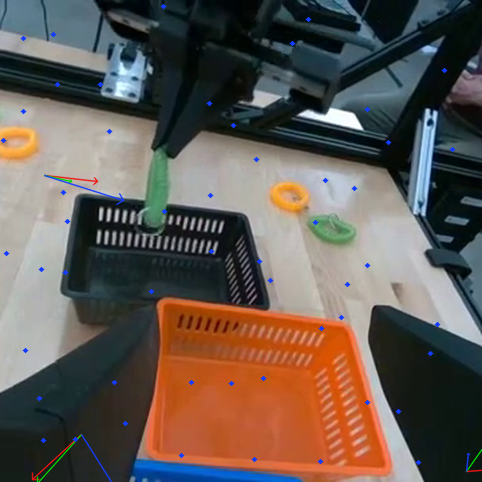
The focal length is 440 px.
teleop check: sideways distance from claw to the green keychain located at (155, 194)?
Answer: left 0.057 m
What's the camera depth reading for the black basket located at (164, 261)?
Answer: 0.414 m
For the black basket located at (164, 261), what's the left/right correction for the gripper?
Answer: left 0.065 m
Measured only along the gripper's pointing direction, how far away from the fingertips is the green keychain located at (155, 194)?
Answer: 0.208 m
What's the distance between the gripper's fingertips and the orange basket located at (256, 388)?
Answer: 0.253 m
